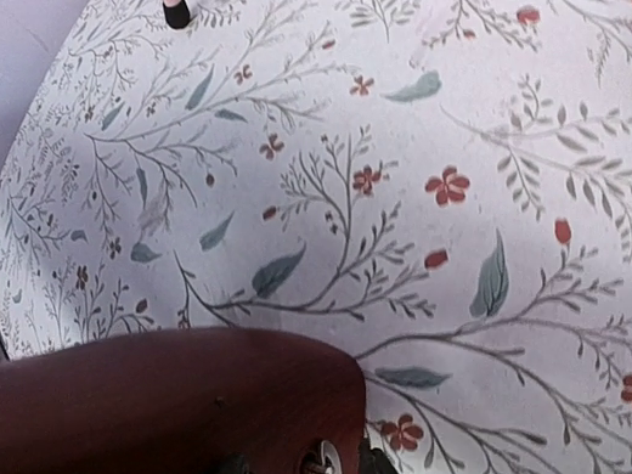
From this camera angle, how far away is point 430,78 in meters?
0.172

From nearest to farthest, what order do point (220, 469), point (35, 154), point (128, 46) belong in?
point (220, 469) < point (128, 46) < point (35, 154)

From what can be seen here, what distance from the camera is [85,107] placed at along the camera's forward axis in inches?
13.54

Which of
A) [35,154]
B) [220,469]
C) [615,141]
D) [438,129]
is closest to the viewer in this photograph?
[220,469]

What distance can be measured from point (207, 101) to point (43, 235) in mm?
217

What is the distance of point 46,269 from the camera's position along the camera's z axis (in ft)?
0.999

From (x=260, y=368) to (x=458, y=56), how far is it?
6.05 inches

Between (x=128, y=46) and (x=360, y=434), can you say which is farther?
(x=128, y=46)

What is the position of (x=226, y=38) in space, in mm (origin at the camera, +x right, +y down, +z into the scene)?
(-59, -135, 254)

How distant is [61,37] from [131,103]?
392 mm

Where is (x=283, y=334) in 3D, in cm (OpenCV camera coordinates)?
(-1.3, 4.1, 16.9)

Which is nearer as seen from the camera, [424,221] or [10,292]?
[424,221]

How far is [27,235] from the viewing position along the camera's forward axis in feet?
1.138

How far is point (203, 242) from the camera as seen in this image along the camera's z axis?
0.701 ft

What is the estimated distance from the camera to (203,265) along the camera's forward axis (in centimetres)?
21.0

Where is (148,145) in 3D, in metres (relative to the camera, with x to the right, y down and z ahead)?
(-0.114, -0.064, 0.265)

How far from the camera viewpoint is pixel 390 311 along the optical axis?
0.510 feet

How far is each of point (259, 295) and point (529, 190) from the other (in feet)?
0.405

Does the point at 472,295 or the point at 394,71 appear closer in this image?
the point at 472,295

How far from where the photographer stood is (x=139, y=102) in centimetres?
28.9

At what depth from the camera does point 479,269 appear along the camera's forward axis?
5.63 inches

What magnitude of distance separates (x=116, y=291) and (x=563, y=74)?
0.892ft

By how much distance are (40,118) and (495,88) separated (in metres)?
0.492
